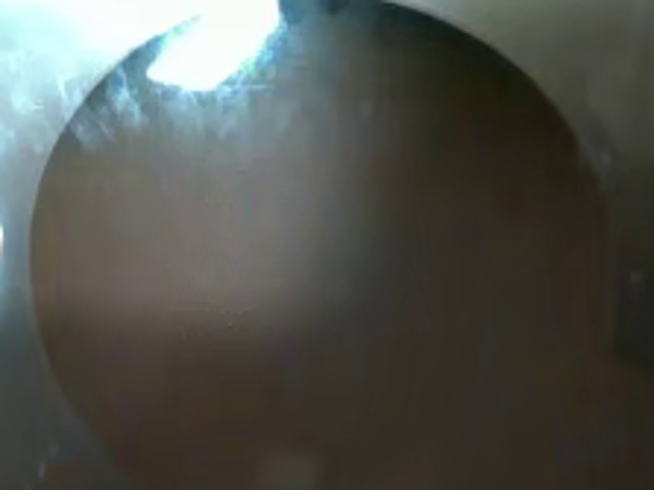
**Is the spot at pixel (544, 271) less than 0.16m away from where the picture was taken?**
Yes

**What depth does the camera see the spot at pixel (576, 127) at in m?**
0.072

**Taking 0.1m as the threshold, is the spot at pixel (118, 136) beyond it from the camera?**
No

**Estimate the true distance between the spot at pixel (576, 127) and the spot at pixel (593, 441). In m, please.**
0.026

